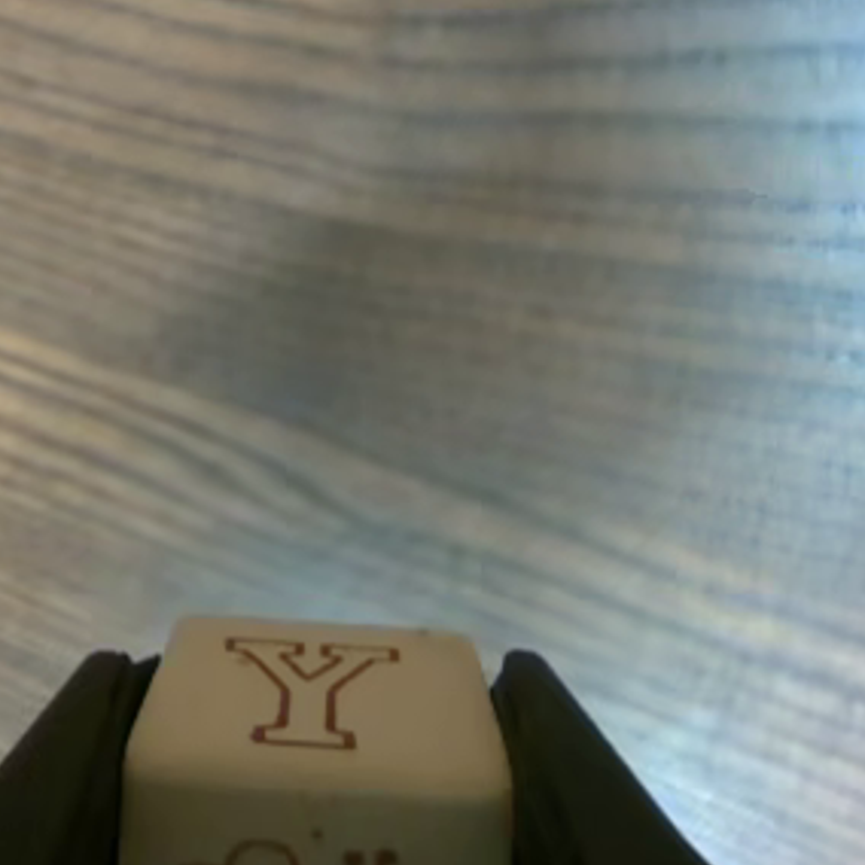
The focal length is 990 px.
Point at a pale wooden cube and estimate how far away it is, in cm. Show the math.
Pixel: (318, 762)
Endpoints: (126, 764), (507, 764)
Size in pixels = 507 − 126 = 381 px
Physical size ≈ 3.0 cm
Depth = focal length × physical size ÷ size in pixels = 990 × 3.0 ÷ 381 = 7.8 cm
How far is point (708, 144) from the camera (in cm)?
16.0
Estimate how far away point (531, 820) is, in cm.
7.3
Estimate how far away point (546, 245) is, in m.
0.171
